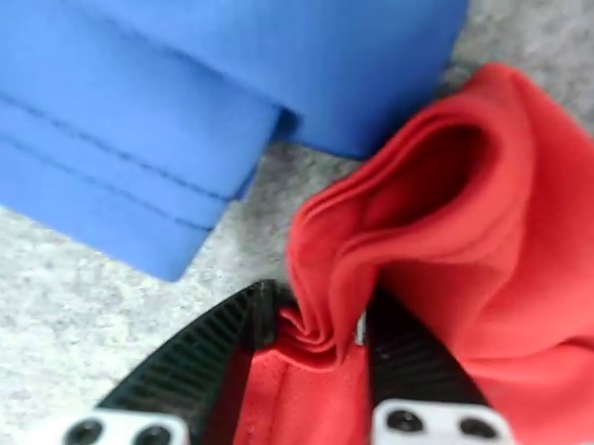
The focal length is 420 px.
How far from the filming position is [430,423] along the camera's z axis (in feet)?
0.240

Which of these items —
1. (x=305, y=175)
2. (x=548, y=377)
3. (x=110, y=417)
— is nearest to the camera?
(x=110, y=417)

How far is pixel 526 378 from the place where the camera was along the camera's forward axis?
4.70 inches

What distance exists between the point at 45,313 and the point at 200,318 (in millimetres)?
50

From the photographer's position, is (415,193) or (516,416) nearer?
(415,193)

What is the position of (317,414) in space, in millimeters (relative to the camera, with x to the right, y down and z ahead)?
(9, 59, 126)

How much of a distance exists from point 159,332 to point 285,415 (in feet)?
0.149

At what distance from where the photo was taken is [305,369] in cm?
12.2

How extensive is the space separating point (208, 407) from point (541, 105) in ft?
0.280

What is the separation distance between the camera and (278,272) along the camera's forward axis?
0.373 ft

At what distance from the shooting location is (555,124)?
8.2cm

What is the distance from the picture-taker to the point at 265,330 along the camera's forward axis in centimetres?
11.3

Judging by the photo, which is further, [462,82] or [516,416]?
[516,416]

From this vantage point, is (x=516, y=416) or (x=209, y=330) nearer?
(x=209, y=330)

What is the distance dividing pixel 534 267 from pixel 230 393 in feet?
0.244

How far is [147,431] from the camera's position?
7.3cm

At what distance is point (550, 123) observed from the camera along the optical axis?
82 millimetres

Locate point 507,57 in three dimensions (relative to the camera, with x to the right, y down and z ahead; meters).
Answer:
(0.043, -0.031, 0.083)

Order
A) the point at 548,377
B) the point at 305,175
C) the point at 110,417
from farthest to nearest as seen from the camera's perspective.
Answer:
the point at 548,377 → the point at 305,175 → the point at 110,417

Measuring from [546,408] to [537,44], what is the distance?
0.329 ft

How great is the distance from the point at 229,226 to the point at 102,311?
0.159 ft

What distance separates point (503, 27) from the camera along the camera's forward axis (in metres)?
0.080

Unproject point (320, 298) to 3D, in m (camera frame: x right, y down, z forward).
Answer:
(0.008, 0.020, 0.105)
